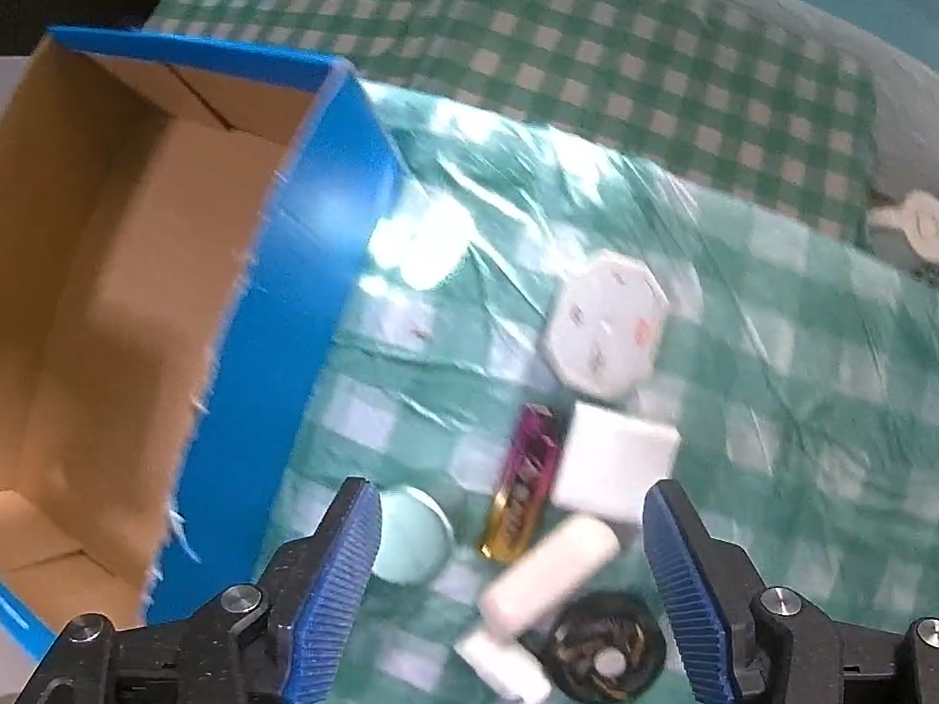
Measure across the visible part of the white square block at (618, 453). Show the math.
Actual size: about 5.0 cm
Endpoints: (601, 519), (629, 416)
Size in pixels = sqrt((629 - 601)^2 + (519 - 416)^2) = 107 px
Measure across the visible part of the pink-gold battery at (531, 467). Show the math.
Actual size: about 8.2 cm
Endpoints: (500, 564), (550, 409)
Size in pixels = sqrt((550 - 500)^2 + (564 - 409)^2) = 163 px
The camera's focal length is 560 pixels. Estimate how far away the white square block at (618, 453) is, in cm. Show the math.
Distance from the camera = focal length * actual size / size in pixels = 560 * 5.0 / 107 = 26.2 cm
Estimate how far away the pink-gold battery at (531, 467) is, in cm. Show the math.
Distance from the camera = focal length * actual size / size in pixels = 560 * 8.2 / 163 = 28.2 cm
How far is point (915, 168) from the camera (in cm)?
78.7
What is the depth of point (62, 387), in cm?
29.0
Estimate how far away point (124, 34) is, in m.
0.192
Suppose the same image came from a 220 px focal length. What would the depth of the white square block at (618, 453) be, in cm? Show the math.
Distance from the camera = focal length * actual size / size in pixels = 220 * 5.0 / 107 = 10.3 cm
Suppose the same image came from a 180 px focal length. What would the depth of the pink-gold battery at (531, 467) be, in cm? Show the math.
Distance from the camera = focal length * actual size / size in pixels = 180 * 8.2 / 163 = 9.1 cm
